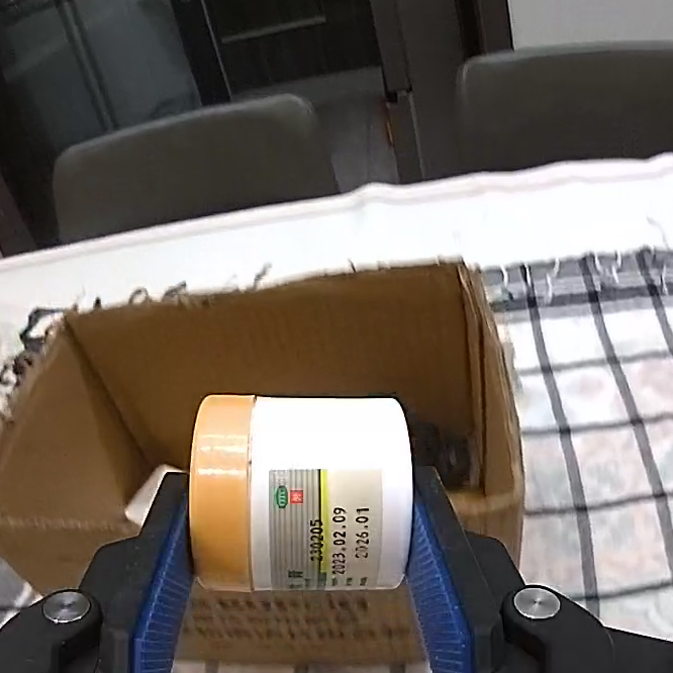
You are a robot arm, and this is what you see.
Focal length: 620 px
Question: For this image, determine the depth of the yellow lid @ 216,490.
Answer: About 9.9 centimetres from the camera.

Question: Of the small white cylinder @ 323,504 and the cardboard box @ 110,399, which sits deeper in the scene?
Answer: Probably the cardboard box.

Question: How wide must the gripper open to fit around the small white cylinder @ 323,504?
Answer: Best guess: 3.6 centimetres.

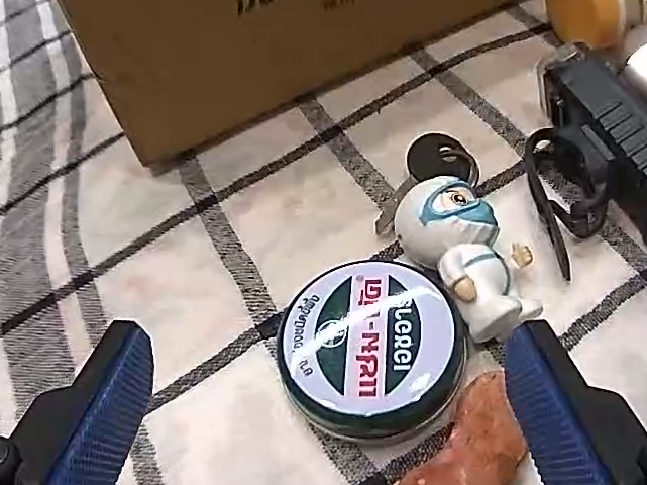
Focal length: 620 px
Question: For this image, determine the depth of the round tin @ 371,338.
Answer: About 15.2 centimetres from the camera.

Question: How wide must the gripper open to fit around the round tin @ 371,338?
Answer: Best guess: 4.7 centimetres.

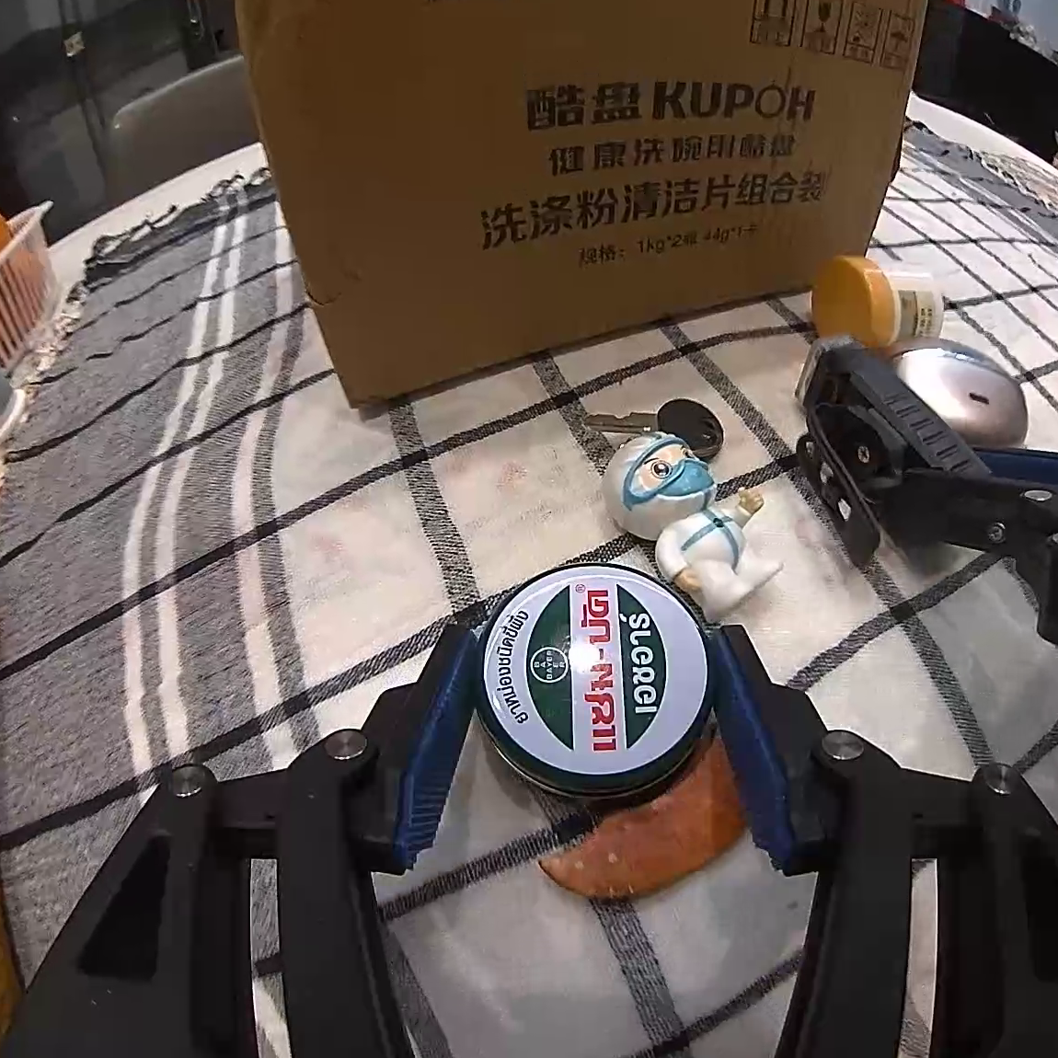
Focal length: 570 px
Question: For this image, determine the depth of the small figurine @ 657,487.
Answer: About 13.4 centimetres from the camera.

